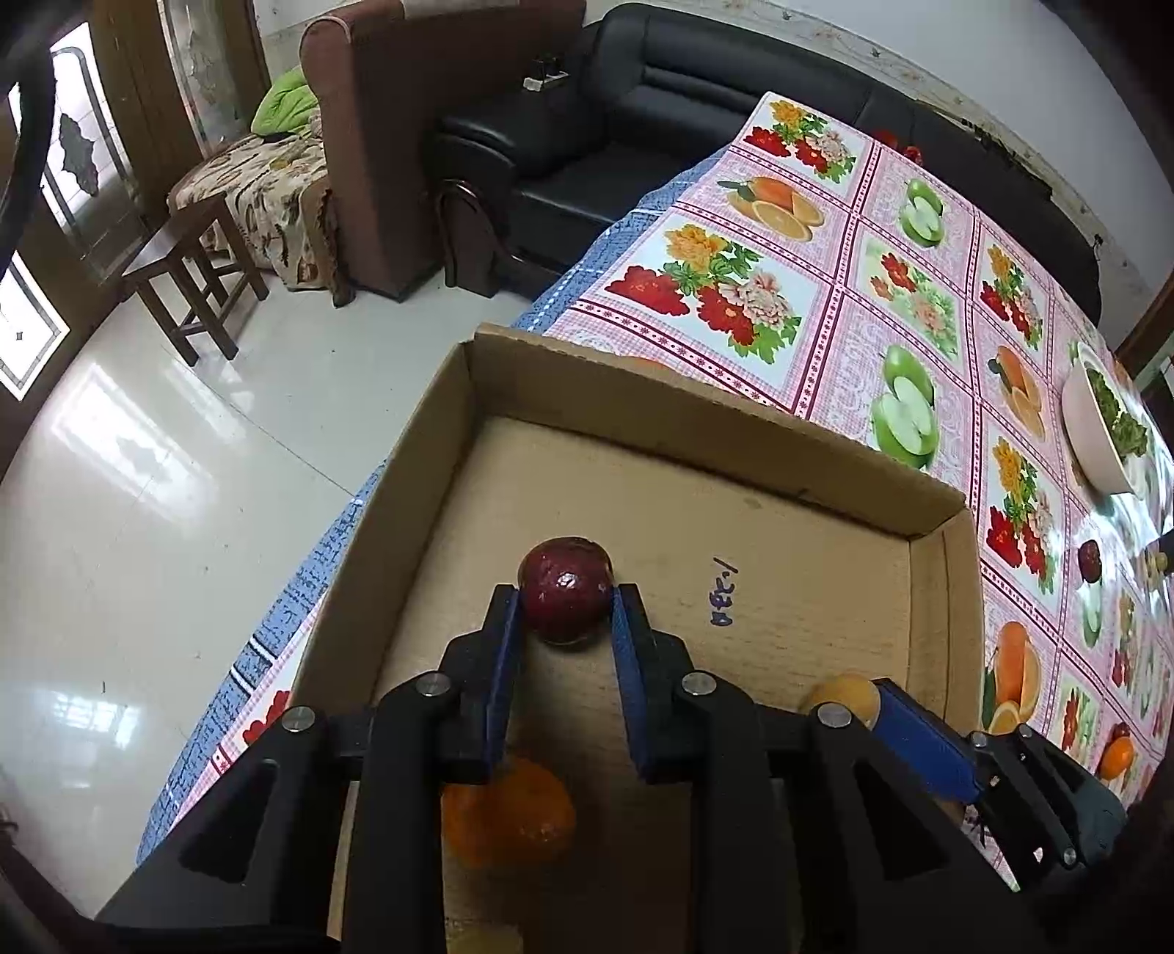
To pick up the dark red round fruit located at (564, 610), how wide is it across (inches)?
1.0 in

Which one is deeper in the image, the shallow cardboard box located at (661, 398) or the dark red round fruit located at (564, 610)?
The shallow cardboard box

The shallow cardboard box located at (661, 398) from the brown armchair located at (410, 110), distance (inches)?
45.3 in

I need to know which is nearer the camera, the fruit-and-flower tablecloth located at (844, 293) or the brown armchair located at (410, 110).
The fruit-and-flower tablecloth

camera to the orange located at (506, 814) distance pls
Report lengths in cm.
8.2 cm

